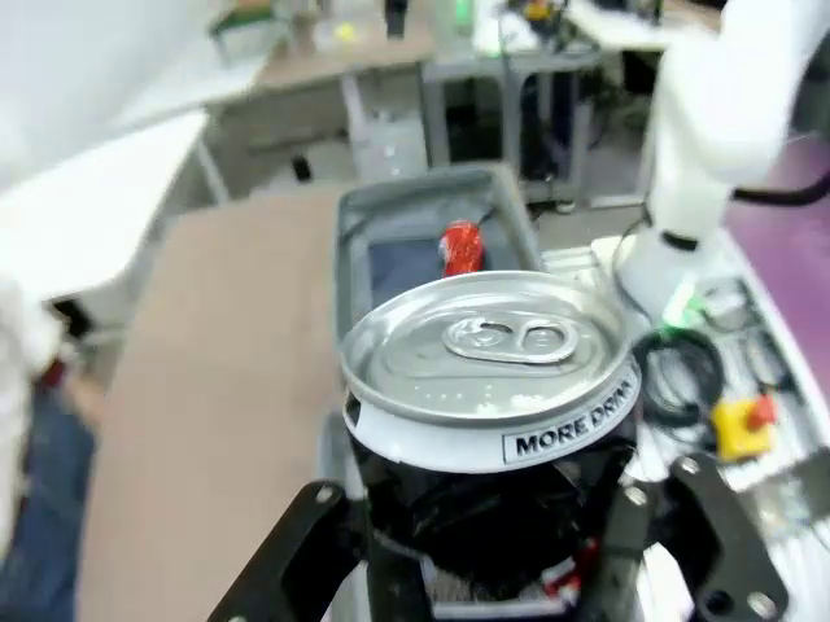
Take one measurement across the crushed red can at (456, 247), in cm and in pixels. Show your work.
Physical span ≈ 5.4 cm
Opposite edges: (440, 250), (483, 243)
Span in pixels = sqrt((483 - 440)^2 + (250 - 243)^2) = 44 px
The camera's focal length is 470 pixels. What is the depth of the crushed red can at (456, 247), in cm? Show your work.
Distance = focal length * physical span / span in pixels = 470 * 5.4 / 44 = 57.7 cm
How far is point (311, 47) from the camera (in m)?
1.442
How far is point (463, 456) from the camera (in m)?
0.089
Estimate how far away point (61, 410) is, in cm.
51.7
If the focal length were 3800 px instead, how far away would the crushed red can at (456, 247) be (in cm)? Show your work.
Distance = focal length * physical span / span in pixels = 3800 * 5.4 / 44 = 466.4 cm
